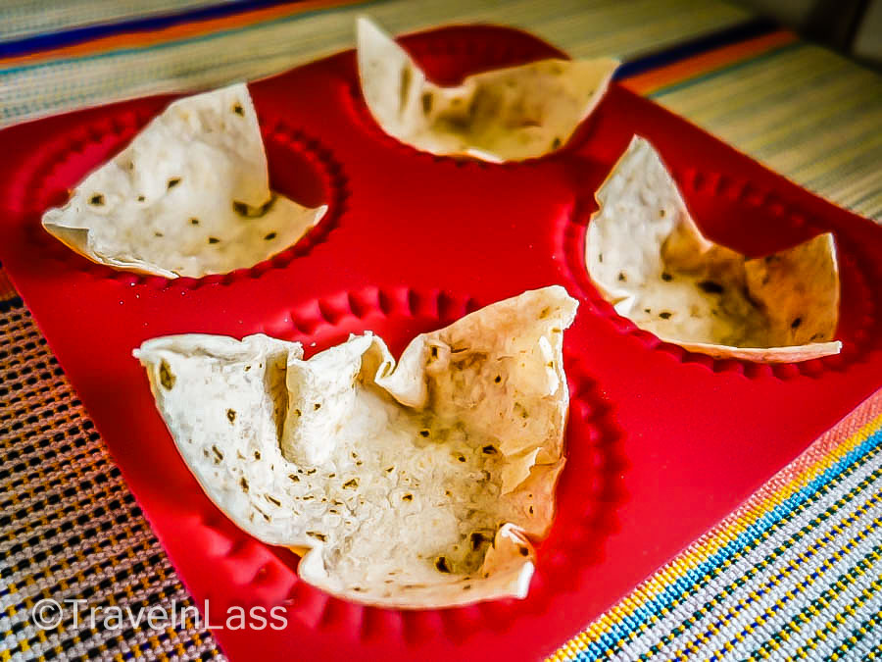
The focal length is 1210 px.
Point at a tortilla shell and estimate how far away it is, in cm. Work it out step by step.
Position in the image: (381, 447)
Endpoints: (170, 428), (562, 463)
Apparent size = √((562 − 170)² + (463 − 428)²) = 394 px
Actual size ≈ 9.5 cm
Depth = focal length × actual size / apparent size = 1210 × 9.5 / 394 = 29.2 cm
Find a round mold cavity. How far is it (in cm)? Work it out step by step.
Position in the image: (572, 490)
Endpoints: (205, 514), (619, 487)
Apparent size = √((619 − 205)² + (514 − 487)²) = 415 px
Actual size ≈ 9.8 cm
Depth = focal length × actual size / apparent size = 1210 × 9.8 / 415 = 28.6 cm
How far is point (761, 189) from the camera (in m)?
0.366
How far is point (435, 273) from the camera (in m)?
0.328
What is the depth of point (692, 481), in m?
0.290
